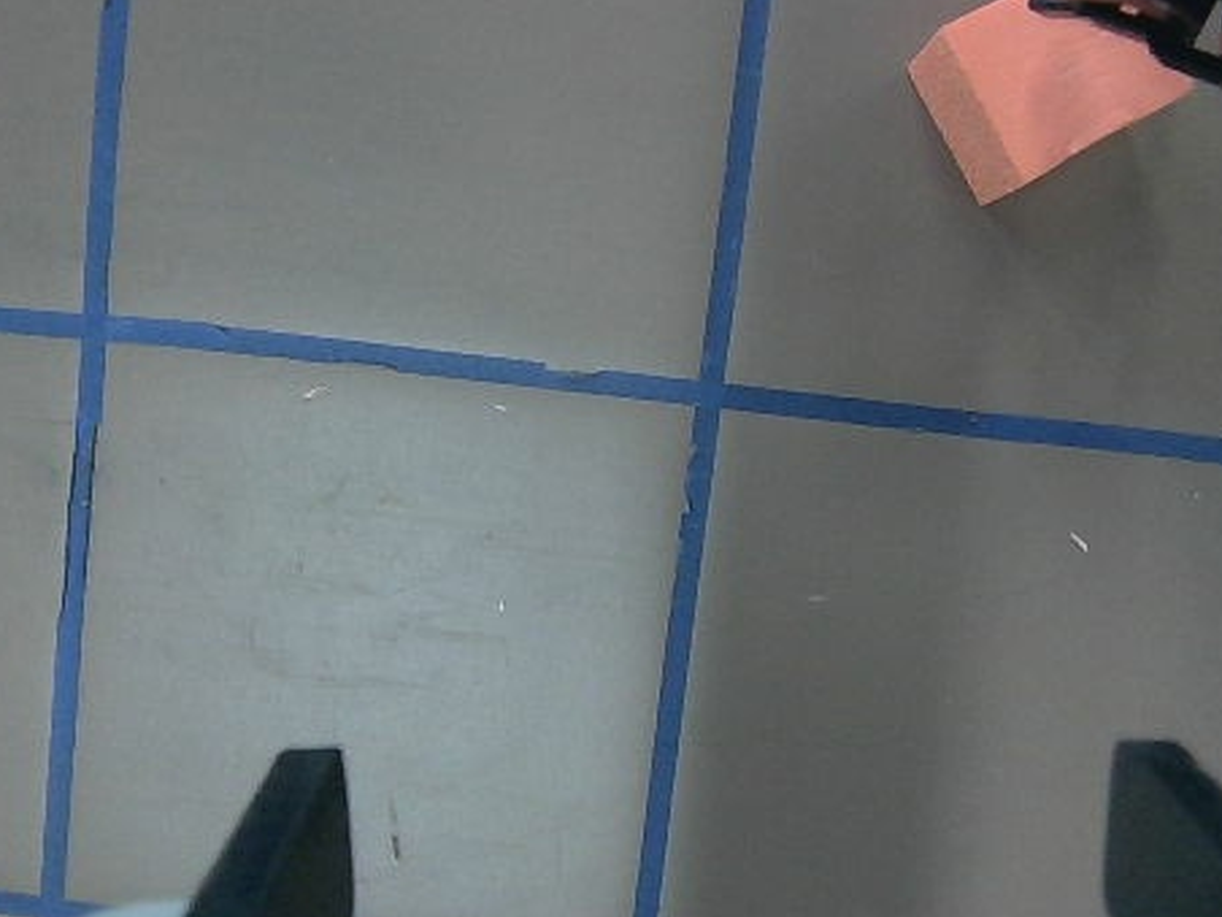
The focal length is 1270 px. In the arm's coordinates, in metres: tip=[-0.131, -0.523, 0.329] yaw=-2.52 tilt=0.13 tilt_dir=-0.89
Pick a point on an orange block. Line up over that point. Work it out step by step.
Orange block: pixel (1020, 87)
Where the gripper would land: (694, 499)
Error right in the image ~ 0.108 m
Error up in the image ~ 0.140 m
Image right, in the arm's axes = (cos(yaw), sin(yaw)) = (cos(-2.52), sin(-2.52)) = (-0.813, -0.582)
Image up, in the arm's axes = (-sin(yaw), cos(yaw)) = (0.582, -0.813)
Move = error right * image right + error up * image up = 0.108 * (-0.813, -0.582) + 0.140 * (0.582, -0.813) = (-0.006, -0.177) m
Goal = tip + move = (-0.131, -0.523) + (-0.006, -0.177) = (-0.137, -0.700) m
Distance to move = sqrt((-0.006)**2 + (-0.177)**2) = 0.177 m
Lined up before the move (within 0.02 m)? 0.177 >= 0.02, so no
